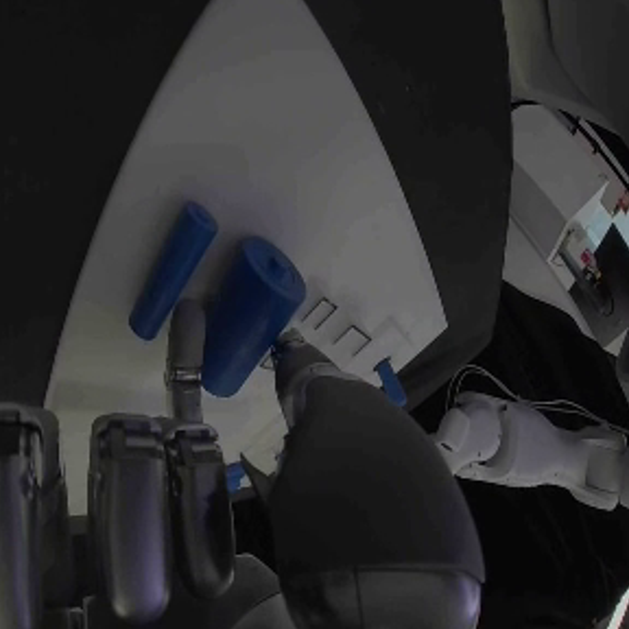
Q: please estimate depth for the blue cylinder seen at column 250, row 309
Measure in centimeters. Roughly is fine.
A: Roughly 12cm
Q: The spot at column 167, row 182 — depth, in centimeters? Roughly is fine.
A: Roughly 9cm
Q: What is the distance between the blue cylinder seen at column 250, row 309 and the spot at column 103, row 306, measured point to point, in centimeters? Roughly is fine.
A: Roughly 6cm
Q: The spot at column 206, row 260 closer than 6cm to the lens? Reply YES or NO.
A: NO
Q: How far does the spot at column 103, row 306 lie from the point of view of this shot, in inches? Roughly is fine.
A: Roughly 4in
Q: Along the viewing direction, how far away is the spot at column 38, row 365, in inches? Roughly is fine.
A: Roughly 4in
